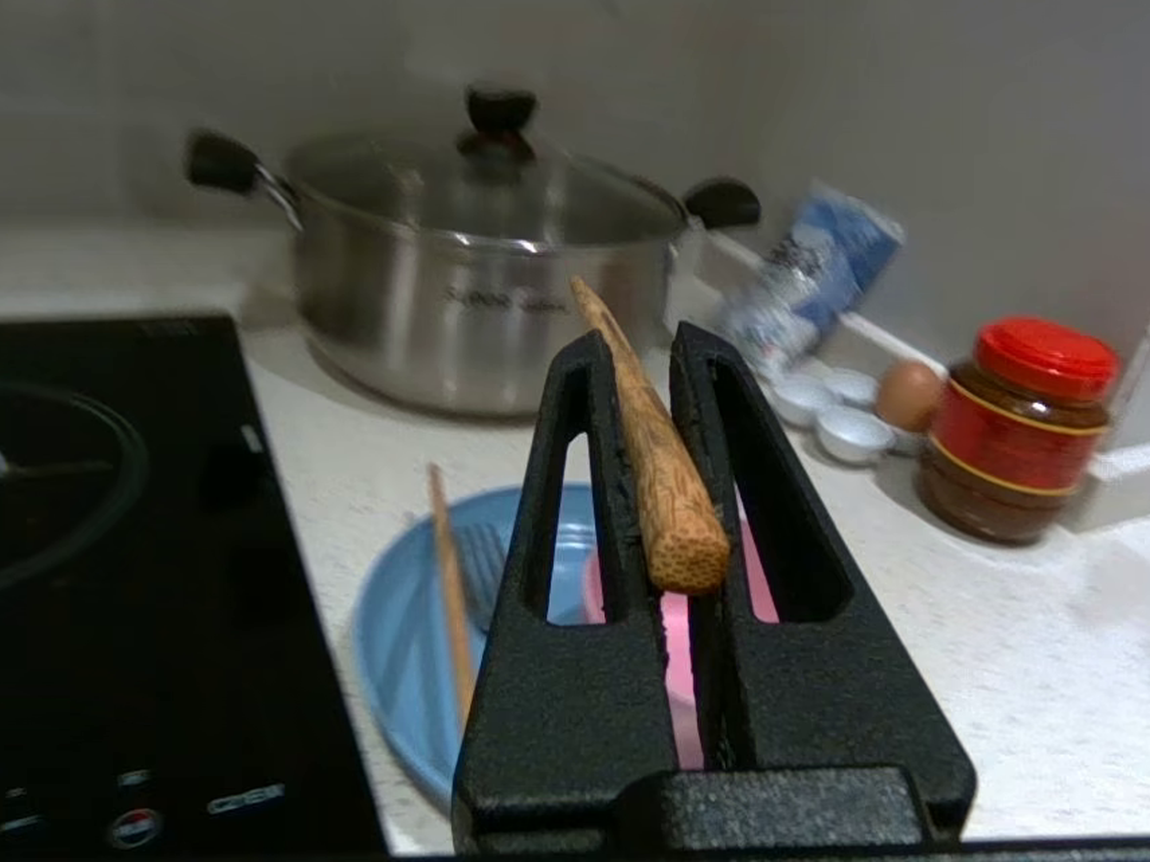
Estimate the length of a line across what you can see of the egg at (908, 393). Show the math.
Physical span ≈ 4.4 cm
Edge pixels: (895, 425), (922, 362)
Span in the image = √((922 - 895)² + (425 - 362)²) = 69 px
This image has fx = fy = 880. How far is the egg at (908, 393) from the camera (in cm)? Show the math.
Depth = focal length × physical span / span in the image = 880 × 4.4 / 69 = 56.1 cm
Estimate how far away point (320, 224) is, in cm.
49.6
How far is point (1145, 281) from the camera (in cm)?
49.8
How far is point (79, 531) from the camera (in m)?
0.375
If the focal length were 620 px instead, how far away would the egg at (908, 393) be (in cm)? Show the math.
Depth = focal length × physical span / span in the image = 620 × 4.4 / 69 = 39.5 cm
